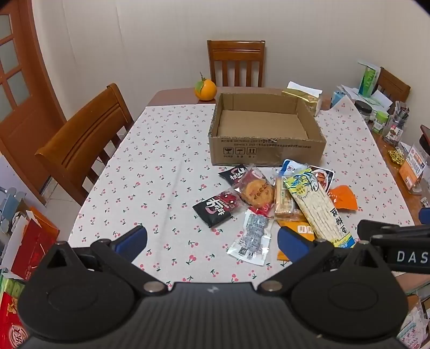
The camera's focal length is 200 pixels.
Prompt: Depth of the silver packet at (x=251, y=237) from the viewer?
Options: 12.4 inches | 29.5 inches | 8.0 inches | 19.1 inches
Response: 12.4 inches

Prompt: Find the depth of the point at (x=138, y=54).
Options: 192.2 inches | 48.6 inches | 96.7 inches | 24.5 inches
Response: 48.6 inches

Prompt: Say how much deeper the long yellow-green noodle pack at (x=317, y=204) sits than the point at (x=176, y=319).
Options: 10.5 inches | 6.1 inches | 2.1 inches | 3.6 inches
Response: 10.5 inches

Prompt: how far is it the empty cardboard box at (x=266, y=150) to the mandarin at (x=205, y=90)
Options: 25.5 inches | 14.9 inches | 5.1 inches | 8.7 inches
Response: 14.9 inches

Prompt: What's the range from the camera to the orange pouch at (x=342, y=199)?
Options: 13.3 inches | 7.8 inches
Response: 13.3 inches

Prompt: From where this photo was taken, how far away is the tissue box at (x=306, y=98)?
Options: 22.5 inches | 48.1 inches | 10.5 inches
Response: 22.5 inches

Prompt: Please estimate how far the long yellow-green noodle pack at (x=317, y=204) lies from the black-red packet at (x=215, y=209).
Options: 1.6 inches | 3.4 inches | 0.8 inches | 7.2 inches
Response: 7.2 inches

Prompt: How far is the black-red packet at (x=215, y=209) from me, looking through this camera?
Options: 8.6 inches | 13.8 inches | 5.3 inches | 3.3 inches
Response: 13.8 inches

